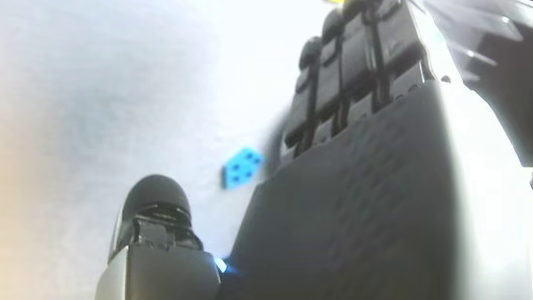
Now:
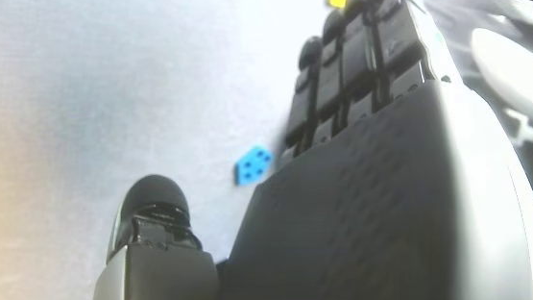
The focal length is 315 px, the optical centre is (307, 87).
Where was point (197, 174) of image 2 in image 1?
[182, 178]
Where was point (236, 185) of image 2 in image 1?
[224, 188]
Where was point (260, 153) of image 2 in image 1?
[249, 155]
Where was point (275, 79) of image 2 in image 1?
[267, 78]
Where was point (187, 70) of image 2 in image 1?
[171, 69]
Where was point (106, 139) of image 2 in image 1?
[80, 143]
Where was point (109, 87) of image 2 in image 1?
[84, 87]
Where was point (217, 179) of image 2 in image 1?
[203, 182]
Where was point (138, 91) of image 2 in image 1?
[116, 91]
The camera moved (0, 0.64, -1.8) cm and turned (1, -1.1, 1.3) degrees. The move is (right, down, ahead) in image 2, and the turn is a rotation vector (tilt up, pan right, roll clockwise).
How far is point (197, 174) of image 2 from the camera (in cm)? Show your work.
In image 1: (182, 178)
Lens distortion: small
Without the rotation = (182, 178) rotated by (-1, 1.1, -1.3) degrees = (190, 186)
Disparity in y = 186 - 174 = 12 px
Pixels from centre = 186 - 87 = 99 px
Depth = (focal length × move down - pixels from centre × move ahead) / disparity = (315 × 0.64 - 99 × (-1.8)) / 12 = (201.6 - (-178.2)) / 12 = 379.8 / 12 = 31.7 cm
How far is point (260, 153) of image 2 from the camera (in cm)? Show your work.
In image 1: (249, 155)
Lens distortion: small
Without the rotation = (249, 155) rotated by (-1, 1.1, -1.3) degrees = (257, 162)
Disparity in y = 162 - 153 = 9 px, too small to triangulate
Depth by eye ≈ 36.5 cm
